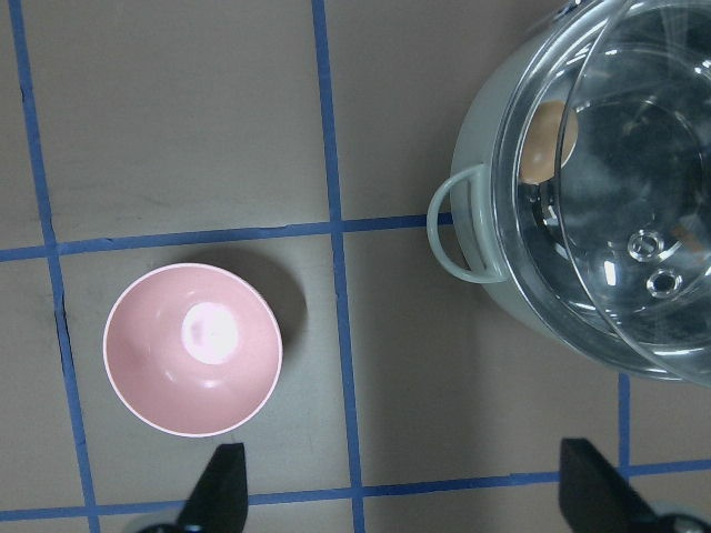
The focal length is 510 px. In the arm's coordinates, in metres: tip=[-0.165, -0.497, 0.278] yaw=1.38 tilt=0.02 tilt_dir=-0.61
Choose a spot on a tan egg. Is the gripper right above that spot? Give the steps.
Tan egg: pixel (541, 136)
Spot straight below the gripper: (375, 296)
Error right in the picture ≈ 0.111 m
Error up in the picture ≈ 0.122 m
Picture right, in the arm's axes = (cos(yaw), sin(yaw)) = (cos(1.38), sin(1.38)) = (0.190, 0.982)
Picture up, in the arm's axes = (-sin(yaw), cos(yaw)) = (-0.982, 0.190)
Move = error right · picture right + error up · picture up = 0.111 · (0.190, 0.982) + 0.122 · (-0.982, 0.190) = (-0.099, 0.132) m
New position = tip + move = (-0.165, -0.497) + (-0.099, 0.132) = (-0.264, -0.365) m
Distance to move = √((-0.099)² + 0.132²) = 0.165 m
Lined up (within 0.02 m)? 0.165 ≥ 0.02, so no
